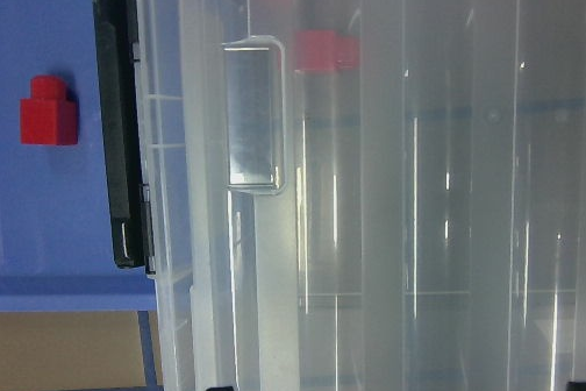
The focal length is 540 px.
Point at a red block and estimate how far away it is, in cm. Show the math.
Pixel: (48, 118)
Edge pixels: (48, 76), (48, 144)
Size in pixels = 144 − 76 = 68 px
Real size ≈ 5.9 cm
Depth = focal length × real size ÷ size in pixels = 540 × 5.9 ÷ 68 = 46.9 cm
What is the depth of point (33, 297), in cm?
47.5
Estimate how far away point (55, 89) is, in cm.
45.4
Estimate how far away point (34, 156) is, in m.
0.479
